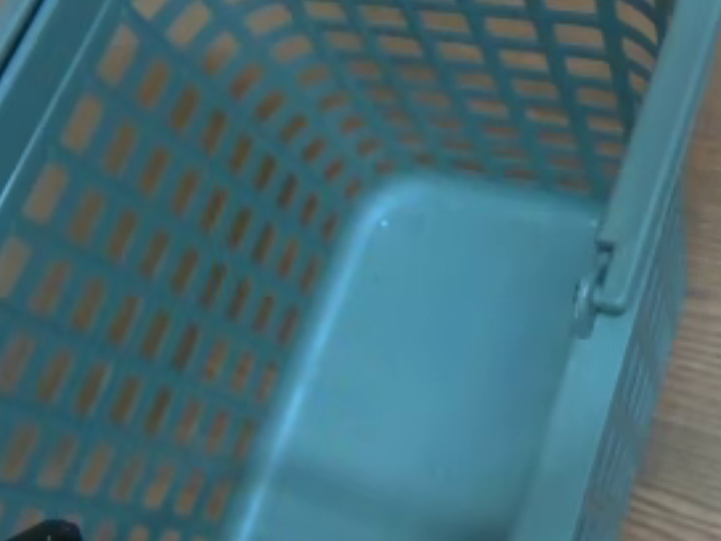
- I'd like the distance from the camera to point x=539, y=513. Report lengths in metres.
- Somewhere near 0.222 m.
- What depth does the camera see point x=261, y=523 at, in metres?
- I'd say 0.558 m.
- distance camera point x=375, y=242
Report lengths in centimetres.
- Roughly 59.5 cm from the viewpoint.
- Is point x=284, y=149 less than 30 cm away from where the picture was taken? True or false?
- False
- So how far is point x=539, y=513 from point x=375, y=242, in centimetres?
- Roughly 38.3 cm in a straight line.
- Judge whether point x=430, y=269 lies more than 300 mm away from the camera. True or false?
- True
